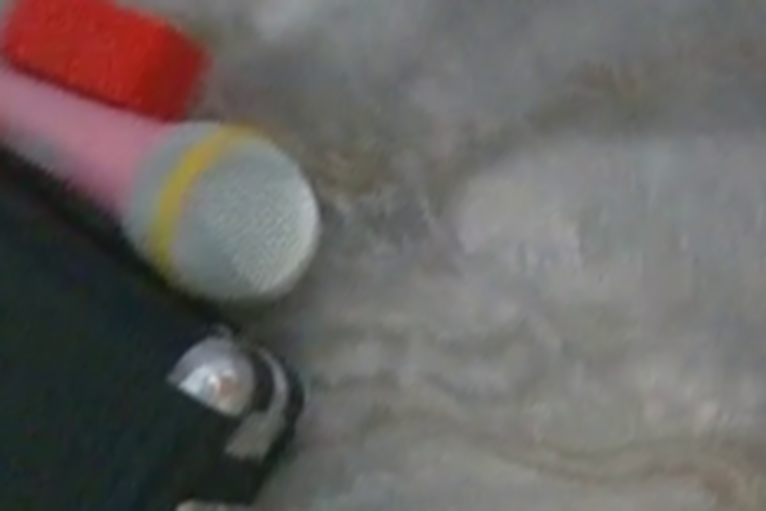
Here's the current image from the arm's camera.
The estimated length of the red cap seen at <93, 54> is 6.6 cm.
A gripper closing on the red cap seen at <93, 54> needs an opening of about 3.1 cm.
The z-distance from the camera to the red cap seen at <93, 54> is 40.5 cm.
